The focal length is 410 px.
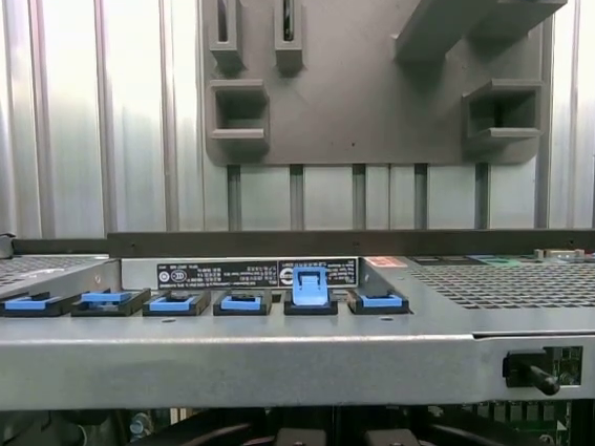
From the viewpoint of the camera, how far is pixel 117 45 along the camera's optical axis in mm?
264

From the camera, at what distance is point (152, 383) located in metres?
0.096

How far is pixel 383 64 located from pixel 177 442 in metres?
0.238

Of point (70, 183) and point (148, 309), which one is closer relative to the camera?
point (148, 309)

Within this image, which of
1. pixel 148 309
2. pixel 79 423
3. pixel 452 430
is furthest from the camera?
pixel 79 423

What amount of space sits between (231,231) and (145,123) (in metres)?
0.087

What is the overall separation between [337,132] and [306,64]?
0.150ft

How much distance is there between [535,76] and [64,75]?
29.7 centimetres

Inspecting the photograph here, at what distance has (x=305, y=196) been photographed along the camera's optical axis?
0.873ft

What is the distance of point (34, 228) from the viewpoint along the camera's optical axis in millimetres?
267

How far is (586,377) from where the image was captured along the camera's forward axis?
97mm

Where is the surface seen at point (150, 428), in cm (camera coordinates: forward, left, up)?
(24.8, 8.9, -12.5)

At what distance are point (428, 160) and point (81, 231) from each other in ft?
0.744

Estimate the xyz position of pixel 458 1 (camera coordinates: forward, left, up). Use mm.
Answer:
(186, -73, 100)

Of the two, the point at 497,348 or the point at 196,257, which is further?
the point at 196,257

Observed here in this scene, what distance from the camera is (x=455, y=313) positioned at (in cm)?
11.6

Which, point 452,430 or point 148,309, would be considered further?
point 148,309

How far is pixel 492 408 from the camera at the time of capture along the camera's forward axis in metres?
0.246

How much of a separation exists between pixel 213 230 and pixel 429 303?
0.170 m

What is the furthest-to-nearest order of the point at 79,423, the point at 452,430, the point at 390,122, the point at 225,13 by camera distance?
the point at 390,122 > the point at 225,13 > the point at 79,423 > the point at 452,430

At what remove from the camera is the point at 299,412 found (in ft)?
0.327

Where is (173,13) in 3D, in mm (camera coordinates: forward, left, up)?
(263, 77, 131)

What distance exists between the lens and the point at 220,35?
0.787 feet
